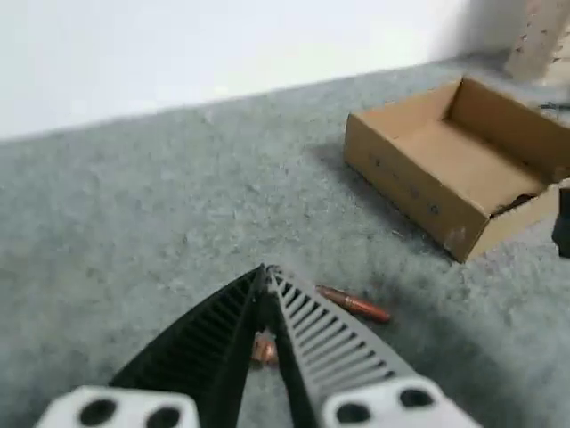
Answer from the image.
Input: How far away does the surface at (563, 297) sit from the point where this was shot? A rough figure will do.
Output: 28 cm from the camera.
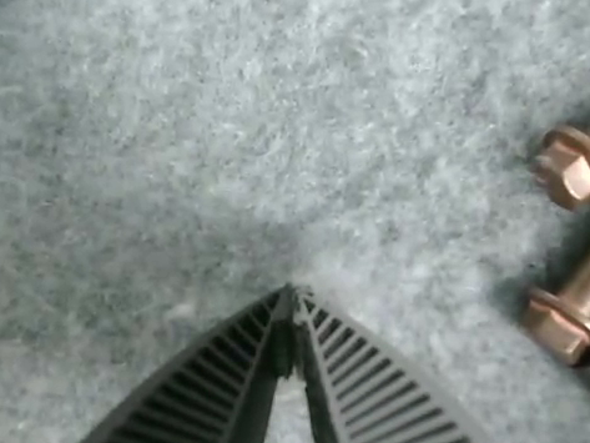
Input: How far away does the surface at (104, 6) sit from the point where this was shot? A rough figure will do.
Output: 15 cm from the camera.
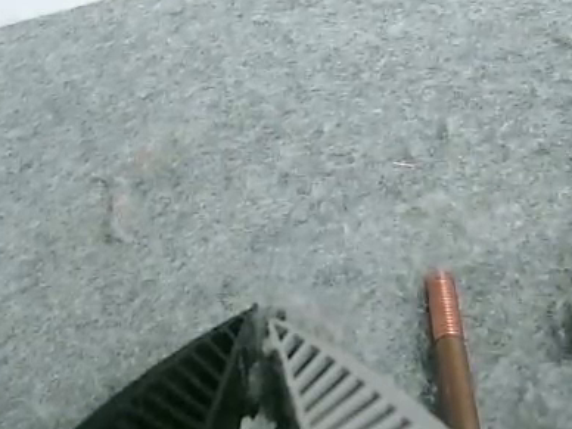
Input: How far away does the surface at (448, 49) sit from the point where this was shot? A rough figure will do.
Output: 32 cm from the camera.
